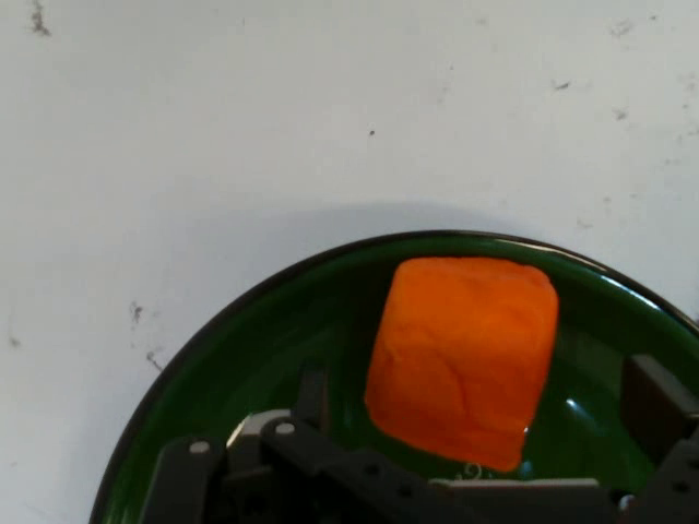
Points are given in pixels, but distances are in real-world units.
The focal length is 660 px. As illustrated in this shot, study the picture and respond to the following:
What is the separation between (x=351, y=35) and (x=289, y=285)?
116 mm

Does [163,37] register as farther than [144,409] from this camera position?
Yes

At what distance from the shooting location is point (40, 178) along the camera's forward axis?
0.852 ft

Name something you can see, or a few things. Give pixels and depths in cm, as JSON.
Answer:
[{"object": "dark green plate", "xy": [217, 383], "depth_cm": 21.8}]

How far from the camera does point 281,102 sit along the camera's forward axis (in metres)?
0.264

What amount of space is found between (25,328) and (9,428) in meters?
0.036

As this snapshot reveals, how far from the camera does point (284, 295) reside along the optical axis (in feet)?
0.705

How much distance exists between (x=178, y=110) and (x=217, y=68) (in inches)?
0.94

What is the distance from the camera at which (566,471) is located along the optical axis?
0.225 meters

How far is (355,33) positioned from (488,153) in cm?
7.4

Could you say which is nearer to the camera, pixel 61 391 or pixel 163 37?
pixel 61 391

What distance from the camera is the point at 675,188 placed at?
0.249 m

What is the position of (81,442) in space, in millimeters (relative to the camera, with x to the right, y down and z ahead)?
(-95, 64, 235)

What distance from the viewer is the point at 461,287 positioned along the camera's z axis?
18.6 centimetres

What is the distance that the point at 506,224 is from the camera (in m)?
0.248

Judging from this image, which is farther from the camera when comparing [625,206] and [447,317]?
[625,206]

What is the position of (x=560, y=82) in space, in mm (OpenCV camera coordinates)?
(82, -70, 261)

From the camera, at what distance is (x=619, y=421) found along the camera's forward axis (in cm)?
22.3
